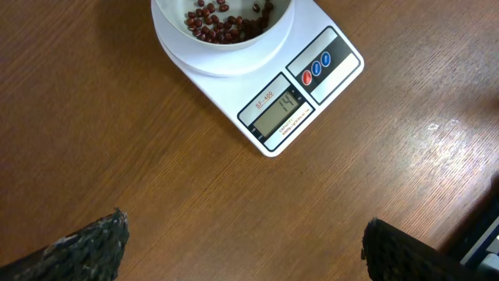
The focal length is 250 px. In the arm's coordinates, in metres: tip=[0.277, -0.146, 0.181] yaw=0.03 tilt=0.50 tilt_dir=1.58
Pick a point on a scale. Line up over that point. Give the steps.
Scale: at (273, 82)
Where the gripper would land: (246, 178)
Error right in the image ≈ 0.026 m
Error up in the image ≈ 0.104 m
Image right, in the arm's axes = (cos(yaw), sin(yaw)) = (cos(0.03), sin(0.03)) = (1.000, 0.030)
Image up, in the arm's axes = (-sin(yaw), cos(yaw)) = (-0.030, 1.000)
Move = error right × image right + error up × image up = 0.026 × (1.000, 0.030) + 0.104 × (-0.030, 1.000) = (0.023, 0.105) m
Goal = tip + move = (0.277, -0.146) + (0.023, 0.105) = (0.300, -0.041) m
Length of the move = √(0.023² + 0.105²) = 0.107 m
Lined up before the move (within 0.02 m)? 0.107 ≥ 0.02, so no
